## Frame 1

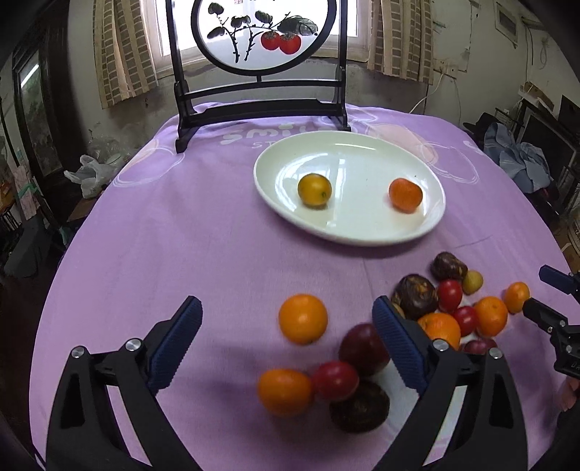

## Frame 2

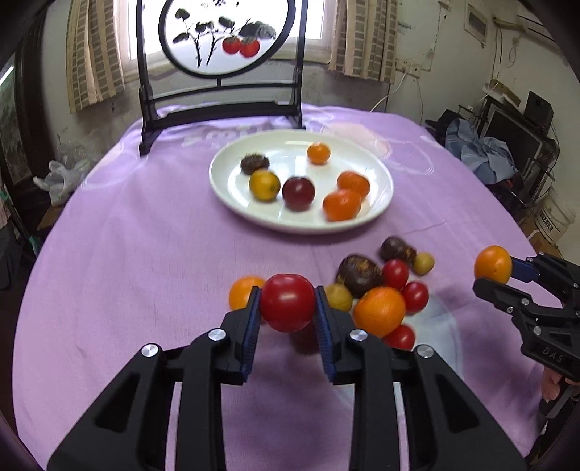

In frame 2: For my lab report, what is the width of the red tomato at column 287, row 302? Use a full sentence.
A gripper closing on the red tomato at column 287, row 302 needs an opening of about 0.026 m.
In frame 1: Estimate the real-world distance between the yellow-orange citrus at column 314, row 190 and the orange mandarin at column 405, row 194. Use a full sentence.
Measured point to point, the yellow-orange citrus at column 314, row 190 and the orange mandarin at column 405, row 194 are 0.109 m apart.
